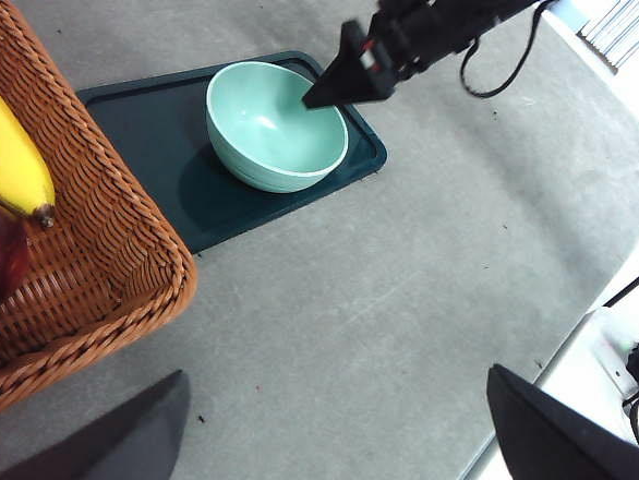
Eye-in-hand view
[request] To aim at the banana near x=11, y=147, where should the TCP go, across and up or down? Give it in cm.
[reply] Go 20.0 cm left and 3.1 cm up.
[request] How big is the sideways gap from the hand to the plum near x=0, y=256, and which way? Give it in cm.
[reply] It's 18.3 cm left.
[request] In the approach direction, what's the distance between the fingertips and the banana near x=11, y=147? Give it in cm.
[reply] About 20.1 cm, forward only.
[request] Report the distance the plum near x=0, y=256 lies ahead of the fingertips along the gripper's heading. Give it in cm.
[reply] 14.5 cm or so.
